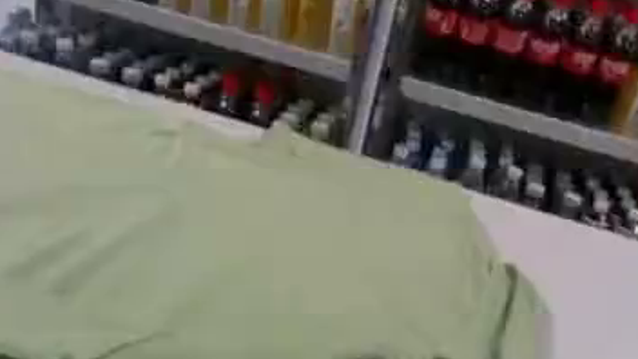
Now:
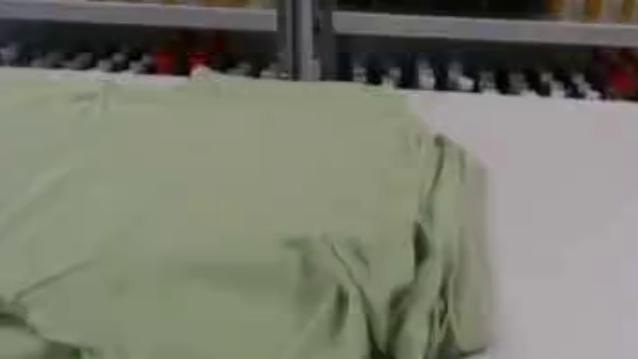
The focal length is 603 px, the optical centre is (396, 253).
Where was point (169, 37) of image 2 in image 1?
[240, 60]
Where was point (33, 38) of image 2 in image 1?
[111, 31]
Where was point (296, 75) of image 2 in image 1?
[352, 123]
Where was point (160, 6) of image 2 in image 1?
[240, 32]
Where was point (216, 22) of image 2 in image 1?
[289, 59]
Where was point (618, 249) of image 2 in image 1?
out of view
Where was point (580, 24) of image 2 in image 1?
out of view
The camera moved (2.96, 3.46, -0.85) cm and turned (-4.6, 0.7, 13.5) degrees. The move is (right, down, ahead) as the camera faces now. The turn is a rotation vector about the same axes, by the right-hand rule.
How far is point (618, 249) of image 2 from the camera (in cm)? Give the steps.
Same point in image 1: out of view, so can't triangulate
Depth ≈ 32.8 cm
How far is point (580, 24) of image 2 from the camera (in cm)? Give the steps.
Same point in image 1: out of view, so can't triangulate
Depth ≈ 118.8 cm
